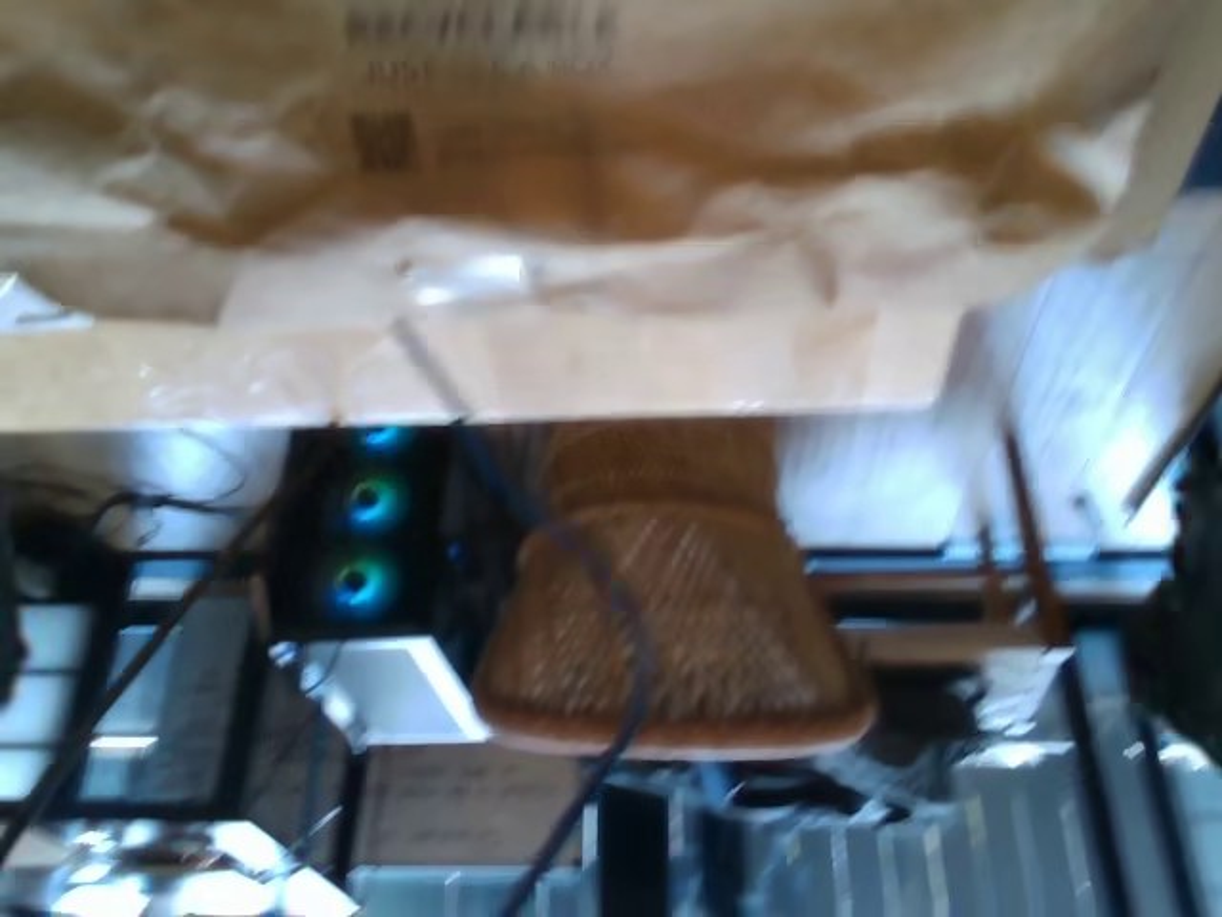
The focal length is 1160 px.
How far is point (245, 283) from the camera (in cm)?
48.8
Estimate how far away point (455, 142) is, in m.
0.43
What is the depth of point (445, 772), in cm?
250.4
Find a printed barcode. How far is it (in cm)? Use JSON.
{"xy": [384, 138], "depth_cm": 43.2}
